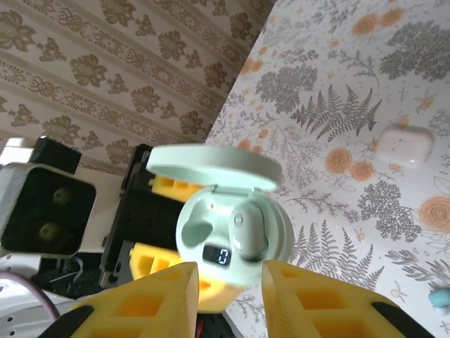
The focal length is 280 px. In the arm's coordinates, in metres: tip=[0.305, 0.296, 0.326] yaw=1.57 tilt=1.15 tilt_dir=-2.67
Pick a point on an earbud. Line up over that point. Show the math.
Earbud: pixel (247, 236)
Where the gripper would land: (438, 301)
Offset right in the picture ≈ -0.001 m
Offset up in the picture ≈ 0.015 m
Picture right, in the arm's axes = (cos(yaw), sin(yaw)) = (cos(1.57), sin(1.57)) = (0.001, 1.000)
Picture up, in the arm's axes = (-sin(yaw), cos(yaw)) = (-1.000, 0.001)
Move = offset right × picture right + offset up × picture up = -0.001 × (0.001, 1.000) + 0.015 × (-1.000, 0.001) = (-0.015, -0.001) m
New position = tip + move = (0.305, 0.296) + (-0.015, -0.001) = (0.290, 0.295) m
Length of the move = √((-0.015)² + (-0.001)²) = 0.015 m
Lined up already (within 0.02 m)? 0.015 < 0.02, so yes
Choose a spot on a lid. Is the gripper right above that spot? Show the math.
Lid: pixel (232, 167)
Where the gripper would land: (438, 301)
Offset right in the picture ≈ 0.015 m, after correcting for the viewing angle (in raw pixels, the point is left of the landing spot)
Offset up in the picture ≈ 0.030 m
Picture right, in the arm's axes = (cos(yaw), sin(yaw)) = (cos(1.57), sin(1.57)) = (0.001, 1.000)
Picture up, in the arm's axes = (-sin(yaw), cos(yaw)) = (-1.000, 0.001)
Move = offset right × picture right + offset up × picture up = 0.015 × (0.001, 1.000) + 0.030 × (-1.000, 0.001) = (-0.030, 0.015) m
New position = tip + move = (0.305, 0.296) + (-0.030, 0.015) = (0.275, 0.311) m
Length of the move = √((-0.030)² + 0.015²) = 0.034 m
Lined up (within 0.02 m)? 0.034 ≥ 0.02, so no
